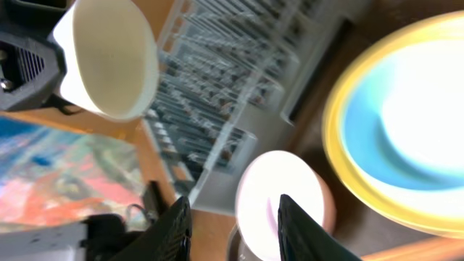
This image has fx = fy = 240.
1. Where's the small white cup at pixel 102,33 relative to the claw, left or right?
Left
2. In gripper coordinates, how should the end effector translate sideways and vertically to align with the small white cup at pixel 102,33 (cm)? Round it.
Left: 8 centimeters; up: 6 centimeters
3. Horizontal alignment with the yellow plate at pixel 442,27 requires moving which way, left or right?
Right
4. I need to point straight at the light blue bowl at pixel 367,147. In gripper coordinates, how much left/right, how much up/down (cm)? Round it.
Right: 13 centimeters; down: 4 centimeters
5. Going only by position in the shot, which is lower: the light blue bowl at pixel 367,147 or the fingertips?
The fingertips
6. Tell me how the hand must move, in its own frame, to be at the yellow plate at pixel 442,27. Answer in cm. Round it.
Right: 19 centimeters; up: 7 centimeters; forward: 15 centimeters
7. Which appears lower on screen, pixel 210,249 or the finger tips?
Pixel 210,249
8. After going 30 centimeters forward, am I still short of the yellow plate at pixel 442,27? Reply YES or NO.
NO
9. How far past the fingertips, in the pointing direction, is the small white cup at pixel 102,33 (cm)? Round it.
9 centimeters
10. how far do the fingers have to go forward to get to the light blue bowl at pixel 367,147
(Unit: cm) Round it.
13 centimeters
